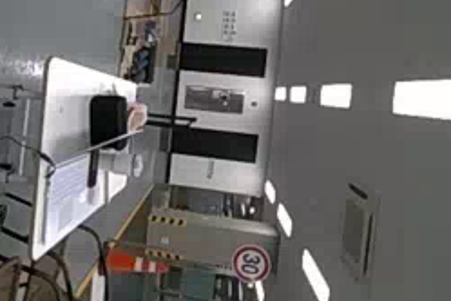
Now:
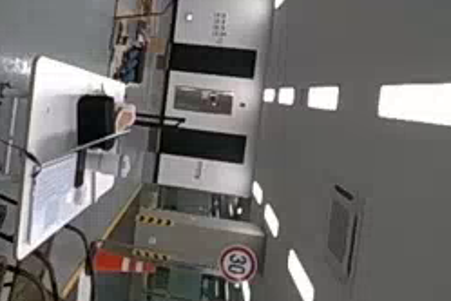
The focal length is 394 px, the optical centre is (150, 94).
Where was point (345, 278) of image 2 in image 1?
[361, 278]
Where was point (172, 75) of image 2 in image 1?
[183, 74]
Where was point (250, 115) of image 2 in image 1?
[262, 114]
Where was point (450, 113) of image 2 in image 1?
out of view
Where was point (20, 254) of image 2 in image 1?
[35, 255]
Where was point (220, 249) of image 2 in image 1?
[232, 249]
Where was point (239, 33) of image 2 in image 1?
[249, 32]
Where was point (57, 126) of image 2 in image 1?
[69, 126]
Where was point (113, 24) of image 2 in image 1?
[122, 25]
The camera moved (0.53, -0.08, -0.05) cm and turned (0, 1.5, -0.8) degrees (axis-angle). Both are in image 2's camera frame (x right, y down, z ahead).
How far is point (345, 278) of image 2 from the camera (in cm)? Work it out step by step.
Same point in image 1: (361, 278)
Lens distortion: small
Corrected for the turn = (361, 278) rotated by (0, -1.5, 0.8) degrees = (345, 278)
Parallax in x = 345 - 345 = 0 px, too small to triangulate
Depth by eye ≈ 371.6 cm
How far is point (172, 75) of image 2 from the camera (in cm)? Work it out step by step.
Same point in image 1: (183, 74)
Lens distortion: small
Corrected for the turn = (183, 74) rotated by (0, -1.5, 0.8) degrees = (173, 74)
Parallax in x = 173 - 172 = 1 px, too small to triangulate
Depth by eye ≈ 989.7 cm
